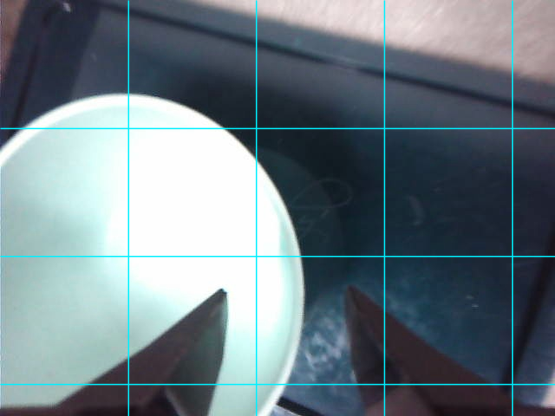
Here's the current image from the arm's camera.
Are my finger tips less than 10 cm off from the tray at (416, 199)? Yes
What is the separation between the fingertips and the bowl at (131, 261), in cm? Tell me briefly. Something like 8.7 cm.
